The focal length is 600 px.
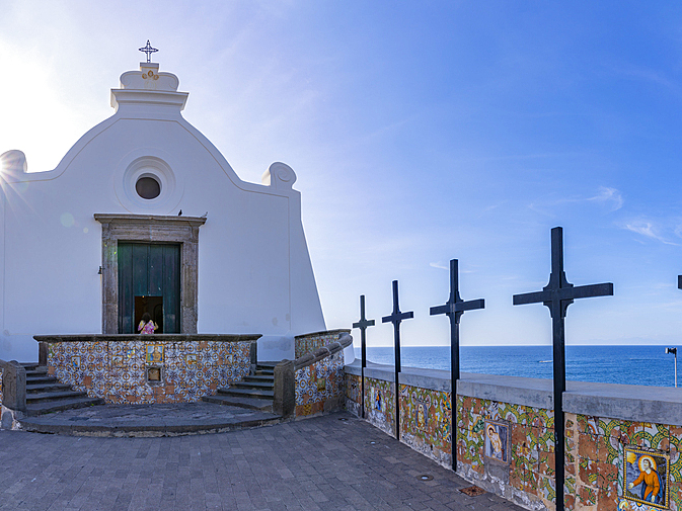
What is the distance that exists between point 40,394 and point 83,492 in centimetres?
518

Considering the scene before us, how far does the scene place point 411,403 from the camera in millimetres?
7491

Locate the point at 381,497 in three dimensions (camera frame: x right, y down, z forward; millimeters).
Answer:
(378, 2271, 5598)

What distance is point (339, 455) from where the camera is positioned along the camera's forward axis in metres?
7.22

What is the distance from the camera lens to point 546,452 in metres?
4.91

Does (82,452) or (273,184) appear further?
(273,184)

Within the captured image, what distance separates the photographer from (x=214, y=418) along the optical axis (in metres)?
9.24

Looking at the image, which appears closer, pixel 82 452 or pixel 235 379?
pixel 82 452

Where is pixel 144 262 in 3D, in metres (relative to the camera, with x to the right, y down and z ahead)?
(-4.75, 0.17, 14.29)

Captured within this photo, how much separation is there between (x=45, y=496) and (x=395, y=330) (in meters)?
4.72

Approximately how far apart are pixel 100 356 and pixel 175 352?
4.53ft

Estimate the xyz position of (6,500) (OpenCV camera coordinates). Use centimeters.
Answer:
(-314, 231, 554)

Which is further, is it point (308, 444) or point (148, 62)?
point (148, 62)

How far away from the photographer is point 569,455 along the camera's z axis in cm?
468

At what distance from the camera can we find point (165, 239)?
46.5ft

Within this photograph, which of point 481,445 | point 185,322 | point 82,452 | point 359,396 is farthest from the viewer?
point 185,322

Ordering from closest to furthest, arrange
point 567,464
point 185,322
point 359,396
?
point 567,464 < point 359,396 < point 185,322

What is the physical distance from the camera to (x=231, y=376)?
11678 millimetres

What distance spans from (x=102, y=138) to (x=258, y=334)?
20.4ft

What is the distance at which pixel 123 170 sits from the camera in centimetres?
1424

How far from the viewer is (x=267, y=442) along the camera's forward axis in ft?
26.6

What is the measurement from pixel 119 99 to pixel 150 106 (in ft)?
2.47

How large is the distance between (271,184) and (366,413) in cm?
781
